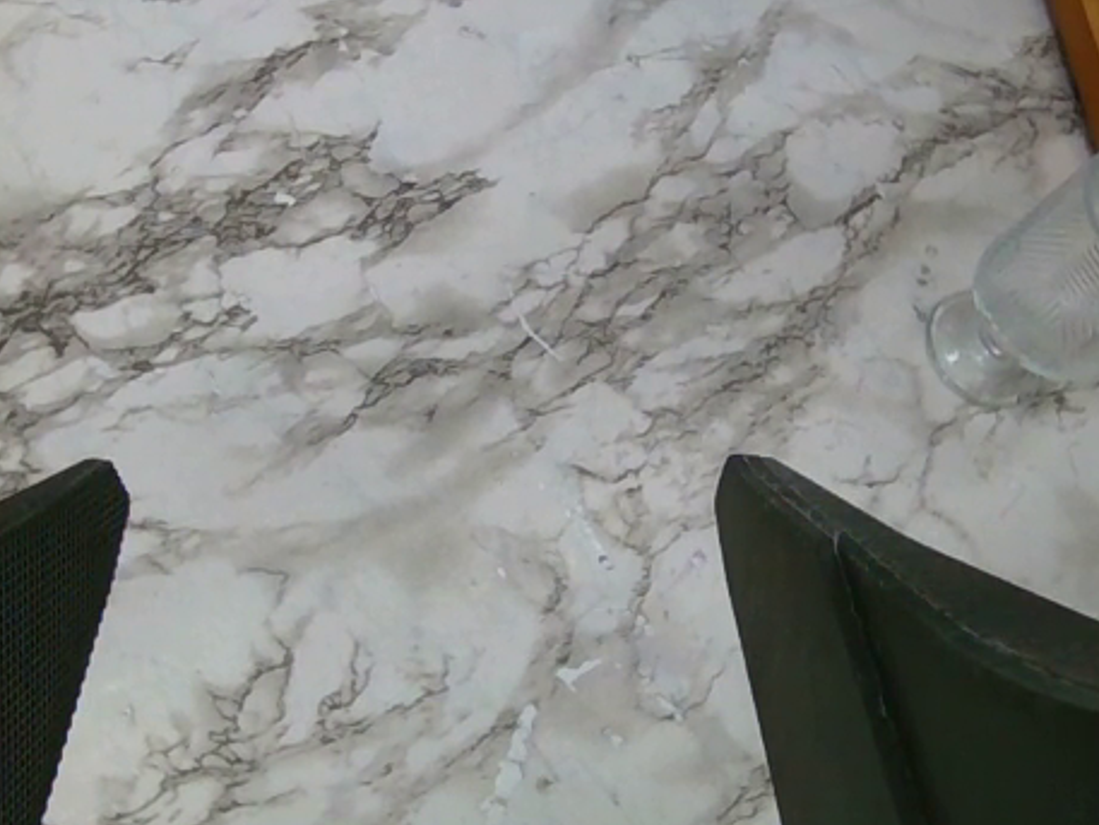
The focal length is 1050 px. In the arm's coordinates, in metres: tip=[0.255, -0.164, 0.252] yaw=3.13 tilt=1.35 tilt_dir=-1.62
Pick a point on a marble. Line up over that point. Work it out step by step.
Marble: pixel (470, 169)
Where the gripper would land: (339, 715)
Error right in the picture ~ 0.045 m
Error up in the picture ~ 0.230 m
Picture right, in the arm's axes = (cos(yaw), sin(yaw)) = (cos(3.13), sin(3.13)) = (-1.000, 0.012)
Picture up, in the arm's axes = (-sin(yaw), cos(yaw)) = (-0.012, -1.000)
Move = error right * picture right + error up * picture up = 0.045 * (-1.000, 0.012) + 0.230 * (-0.012, -1.000) = (-0.048, -0.229) m
New position = tip + move = (0.255, -0.164) + (-0.048, -0.229) = (0.207, -0.393) m
Length of the move = sqrt((-0.048)**2 + (-0.229)**2) = 0.234 m
Lined up before moving (within 0.02 m)? 0.234 >= 0.02, so no
